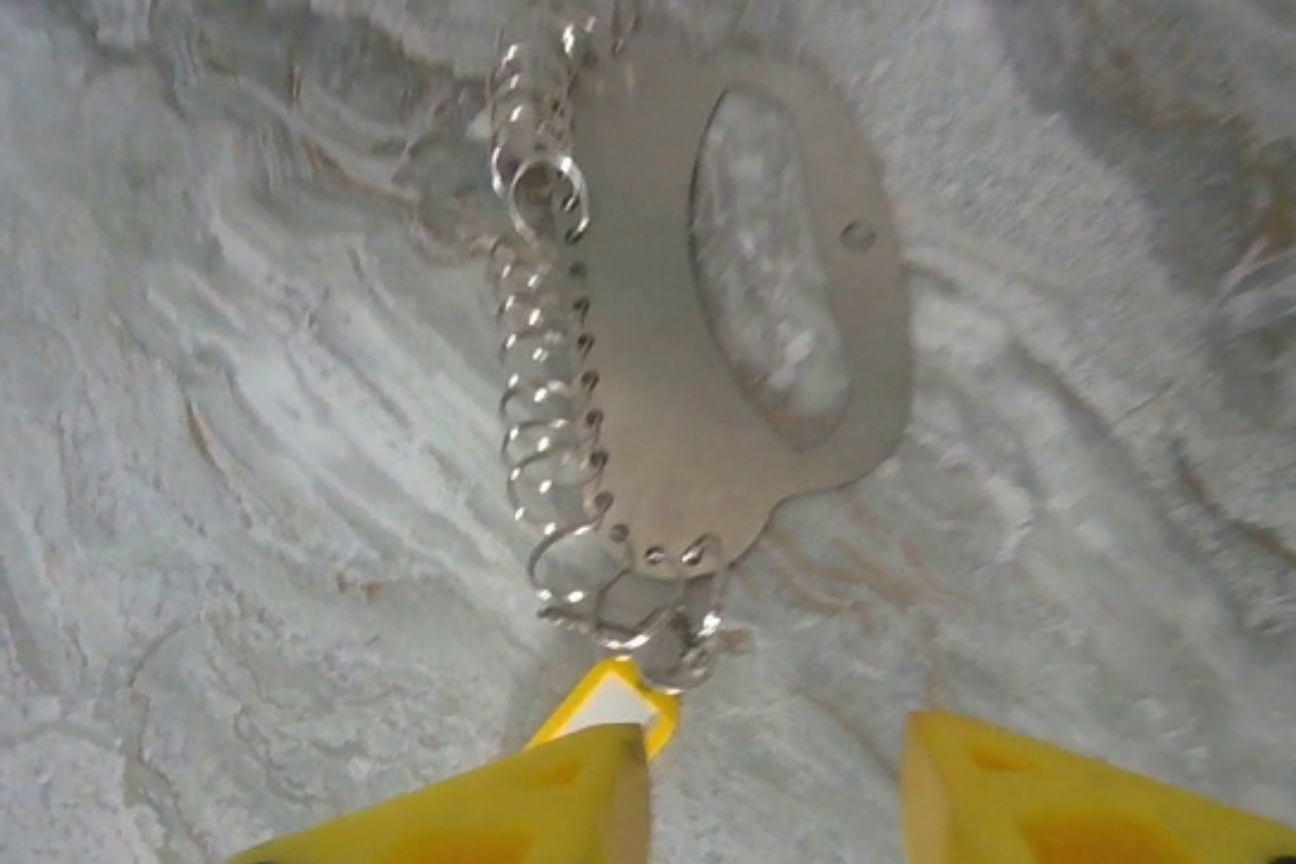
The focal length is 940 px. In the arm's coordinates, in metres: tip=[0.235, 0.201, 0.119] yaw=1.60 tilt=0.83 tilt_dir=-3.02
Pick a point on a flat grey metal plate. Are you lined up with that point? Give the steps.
Flat grey metal plate: pixel (645, 316)
Going straight down, the gripper lands at: (829, 774)
Gap right in the image ≈ -0.041 m
Gap up in the image ≈ 0.105 m
Image right, in the arm's axes = (cos(yaw), sin(yaw)) = (cos(1.60), sin(1.60)) = (-0.029, 1.000)
Image up, in the arm's axes = (-sin(yaw), cos(yaw)) = (-1.000, -0.029)
Move = gap right · image right + gap up · image up = -0.041 · (-0.029, 1.000) + 0.105 · (-1.000, -0.029) = (-0.104, -0.044) m
Goal = tip + move = (0.235, 0.201) + (-0.104, -0.044) = (0.131, 0.157) m
Distance to move = √((-0.104)² + (-0.044)²) = 0.113 m
Lined up (within 0.02 m)? 0.113 ≥ 0.02, so no
